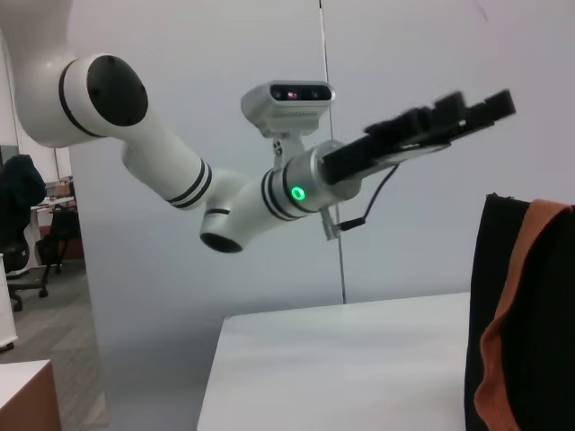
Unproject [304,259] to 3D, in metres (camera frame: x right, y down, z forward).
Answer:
(0.016, 0.068, 0.849)

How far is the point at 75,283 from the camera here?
4505mm

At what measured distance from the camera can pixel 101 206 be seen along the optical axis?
81.7 centimetres

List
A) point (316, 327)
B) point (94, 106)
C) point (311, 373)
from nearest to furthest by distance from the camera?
point (94, 106)
point (311, 373)
point (316, 327)

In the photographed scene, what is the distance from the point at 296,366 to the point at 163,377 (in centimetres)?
32.9

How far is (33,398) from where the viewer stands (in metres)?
1.185

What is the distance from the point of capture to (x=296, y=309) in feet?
2.726

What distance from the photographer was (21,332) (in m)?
3.325

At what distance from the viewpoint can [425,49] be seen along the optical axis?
31.88 inches

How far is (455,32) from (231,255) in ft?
1.545

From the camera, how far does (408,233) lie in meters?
0.852

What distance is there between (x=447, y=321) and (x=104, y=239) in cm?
50.9

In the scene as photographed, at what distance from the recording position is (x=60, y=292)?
423.3 centimetres

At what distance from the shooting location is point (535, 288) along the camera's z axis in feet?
1.050

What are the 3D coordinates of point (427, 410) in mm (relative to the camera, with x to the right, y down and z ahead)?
(119, 174, 491)

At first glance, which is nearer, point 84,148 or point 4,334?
point 84,148

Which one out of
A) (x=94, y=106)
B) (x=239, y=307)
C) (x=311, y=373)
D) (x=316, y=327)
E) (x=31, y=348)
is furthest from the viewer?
(x=31, y=348)

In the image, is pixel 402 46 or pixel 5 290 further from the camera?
pixel 5 290

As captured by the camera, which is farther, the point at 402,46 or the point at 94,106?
the point at 402,46

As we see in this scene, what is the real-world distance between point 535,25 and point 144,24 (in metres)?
0.571

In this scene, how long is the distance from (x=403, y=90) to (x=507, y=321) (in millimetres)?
550

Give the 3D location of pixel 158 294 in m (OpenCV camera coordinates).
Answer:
(-0.207, 0.120, 0.838)

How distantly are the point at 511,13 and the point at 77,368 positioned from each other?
2.543 metres
